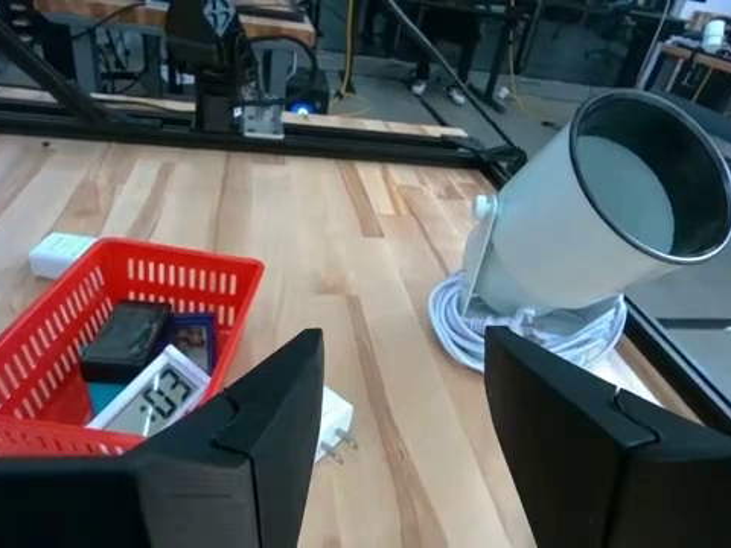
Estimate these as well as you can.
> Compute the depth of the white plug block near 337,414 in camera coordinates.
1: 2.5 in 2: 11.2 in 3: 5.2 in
2
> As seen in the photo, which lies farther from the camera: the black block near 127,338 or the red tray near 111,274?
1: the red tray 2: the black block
1
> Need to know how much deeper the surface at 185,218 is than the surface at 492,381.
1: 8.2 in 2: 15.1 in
2
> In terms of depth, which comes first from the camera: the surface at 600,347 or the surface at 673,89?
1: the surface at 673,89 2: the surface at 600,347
2
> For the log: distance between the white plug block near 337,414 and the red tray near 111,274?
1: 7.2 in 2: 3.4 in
1
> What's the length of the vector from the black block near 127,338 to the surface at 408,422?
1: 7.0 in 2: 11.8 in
1
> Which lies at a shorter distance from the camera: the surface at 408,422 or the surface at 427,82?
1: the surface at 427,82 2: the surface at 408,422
2
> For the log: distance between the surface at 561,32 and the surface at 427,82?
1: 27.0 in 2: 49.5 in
2
